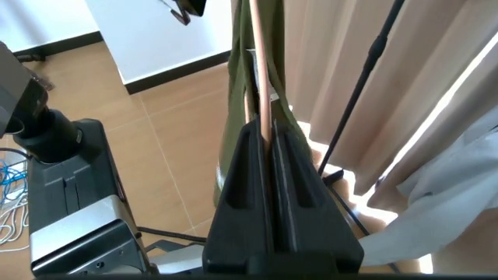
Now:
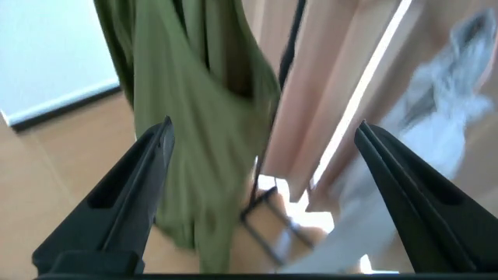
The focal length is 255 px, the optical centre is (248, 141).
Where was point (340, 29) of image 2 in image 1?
[443, 20]
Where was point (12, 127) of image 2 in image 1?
[126, 86]
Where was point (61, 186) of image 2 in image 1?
[156, 140]
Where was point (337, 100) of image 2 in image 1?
[425, 95]
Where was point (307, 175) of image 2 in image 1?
[377, 170]
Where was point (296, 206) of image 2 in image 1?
[358, 198]
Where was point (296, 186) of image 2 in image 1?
[364, 178]
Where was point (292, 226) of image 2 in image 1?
[352, 212]
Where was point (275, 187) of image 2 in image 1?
[341, 172]
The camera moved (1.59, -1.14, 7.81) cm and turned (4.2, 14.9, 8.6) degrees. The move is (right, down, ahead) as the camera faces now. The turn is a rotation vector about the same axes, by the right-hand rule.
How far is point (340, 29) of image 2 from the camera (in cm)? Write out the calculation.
Same point in image 1: (443, 20)
Lens distortion: small
With the camera's turn undone = (443, 20) rotated by (-4.2, -14.9, -8.6) degrees = (335, 38)
Disparity in y = 38 - 29 = 9 px, too small to triangulate
Depth ≈ 60.8 cm
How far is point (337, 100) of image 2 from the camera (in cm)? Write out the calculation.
Same point in image 1: (425, 95)
Lens distortion: small
With the camera's turn undone = (425, 95) rotated by (-4.2, -14.9, -8.6) degrees = (333, 101)
Disparity in x = 333 - 337 = -4 px, too small to triangulate
Depth ≈ 70.6 cm
